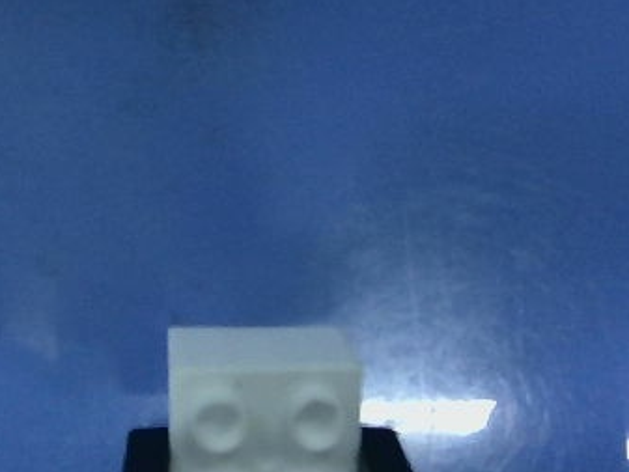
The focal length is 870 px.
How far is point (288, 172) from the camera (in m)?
0.183
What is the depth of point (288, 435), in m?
0.145
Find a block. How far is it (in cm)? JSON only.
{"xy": [262, 398], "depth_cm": 14.4}
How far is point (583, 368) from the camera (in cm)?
19.2
